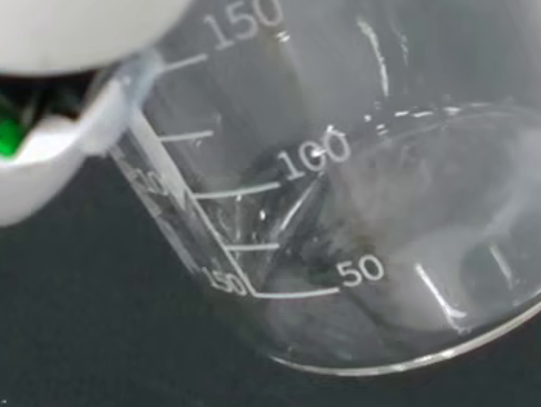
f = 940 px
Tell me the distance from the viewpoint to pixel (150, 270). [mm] 306 mm
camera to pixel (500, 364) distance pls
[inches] 13.2 in
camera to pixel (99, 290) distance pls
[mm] 296 mm
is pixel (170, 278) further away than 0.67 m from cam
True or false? False
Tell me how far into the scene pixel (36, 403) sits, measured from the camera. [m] 0.274 m
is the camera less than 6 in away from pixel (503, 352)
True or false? False
